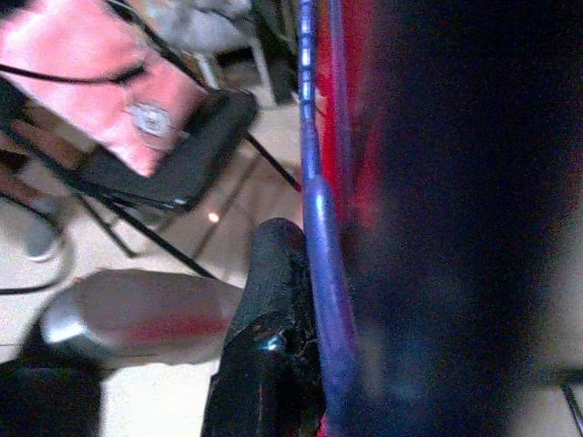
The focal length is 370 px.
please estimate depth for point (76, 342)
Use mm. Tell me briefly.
I'd estimate 306mm.
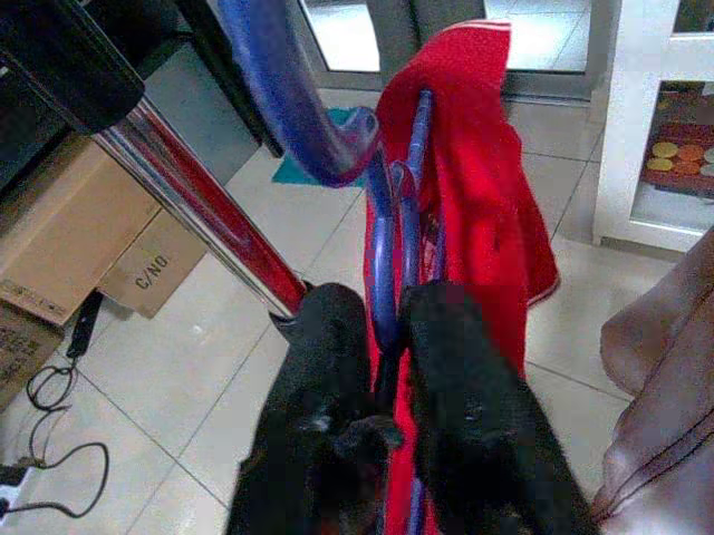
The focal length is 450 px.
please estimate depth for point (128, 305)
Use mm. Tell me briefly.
I'd estimate 1227mm.
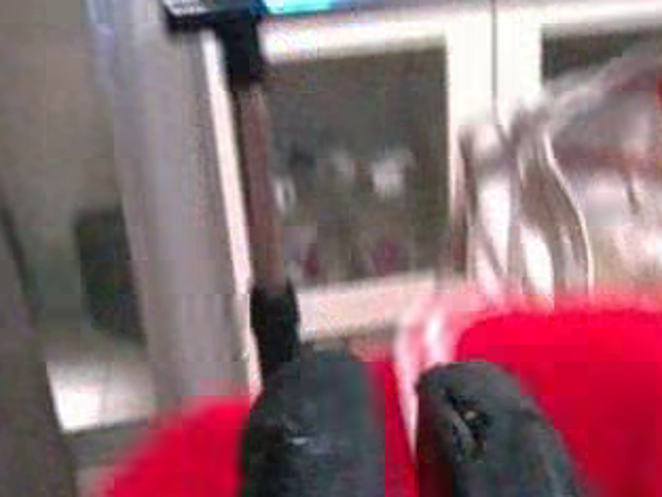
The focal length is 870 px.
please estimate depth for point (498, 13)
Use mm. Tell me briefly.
I'd estimate 1089mm.
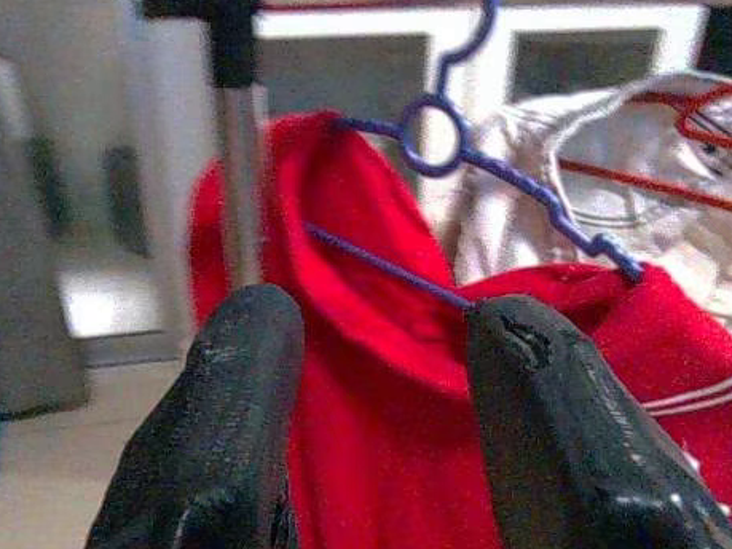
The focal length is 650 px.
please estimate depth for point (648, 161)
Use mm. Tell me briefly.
I'd estimate 447mm.
